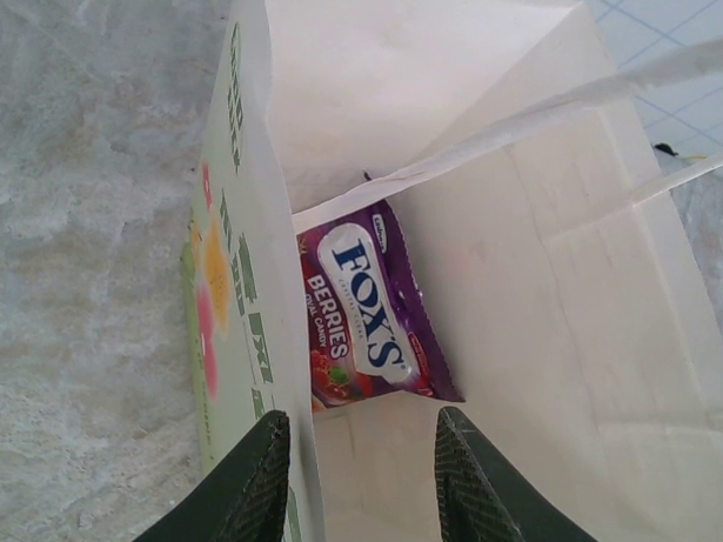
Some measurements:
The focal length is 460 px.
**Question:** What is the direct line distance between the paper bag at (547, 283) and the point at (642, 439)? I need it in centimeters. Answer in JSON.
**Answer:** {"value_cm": 6.1}

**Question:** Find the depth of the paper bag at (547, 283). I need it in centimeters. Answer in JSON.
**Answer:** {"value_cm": 17.9}

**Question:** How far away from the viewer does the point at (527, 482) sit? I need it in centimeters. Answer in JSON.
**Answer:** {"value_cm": 6.4}

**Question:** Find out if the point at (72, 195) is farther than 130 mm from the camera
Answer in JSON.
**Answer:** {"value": true}

